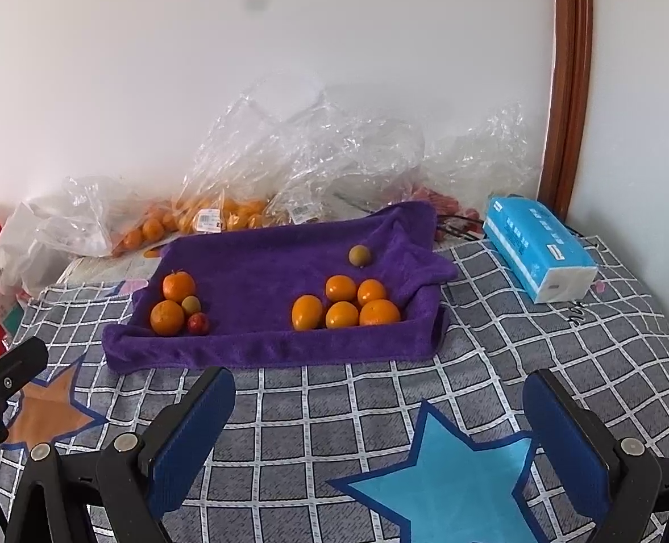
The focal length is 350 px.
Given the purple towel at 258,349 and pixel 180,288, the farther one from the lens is pixel 180,288.
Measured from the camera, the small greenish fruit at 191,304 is 385 millimetres away.
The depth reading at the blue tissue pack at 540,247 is 341 millimetres.
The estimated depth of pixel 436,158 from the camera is 539 millimetres.
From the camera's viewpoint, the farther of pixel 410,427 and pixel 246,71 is pixel 246,71.
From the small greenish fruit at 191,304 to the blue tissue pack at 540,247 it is 404 millimetres.
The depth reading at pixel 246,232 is 483 millimetres.
